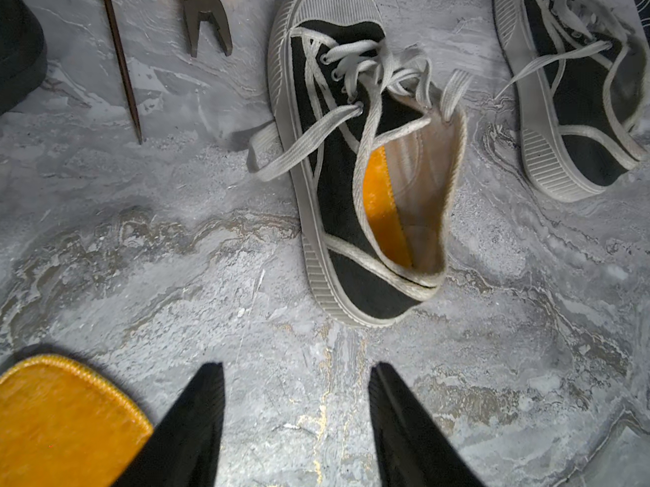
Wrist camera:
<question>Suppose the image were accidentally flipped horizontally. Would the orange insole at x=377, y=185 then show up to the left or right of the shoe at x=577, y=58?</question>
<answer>right</answer>
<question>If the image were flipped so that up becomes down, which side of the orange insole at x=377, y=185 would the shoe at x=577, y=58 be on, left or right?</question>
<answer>right</answer>
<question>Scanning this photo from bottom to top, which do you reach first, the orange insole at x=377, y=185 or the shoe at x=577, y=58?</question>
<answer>the orange insole</answer>
